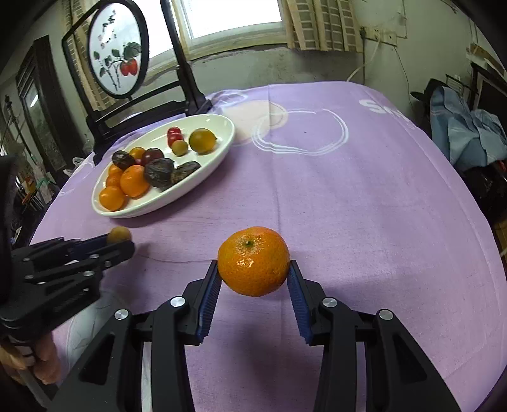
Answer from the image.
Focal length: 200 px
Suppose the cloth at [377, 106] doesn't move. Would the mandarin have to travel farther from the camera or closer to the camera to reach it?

Farther.

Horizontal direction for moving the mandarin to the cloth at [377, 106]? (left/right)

Right.

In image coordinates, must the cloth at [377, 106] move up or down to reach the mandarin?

Down.

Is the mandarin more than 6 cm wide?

No.

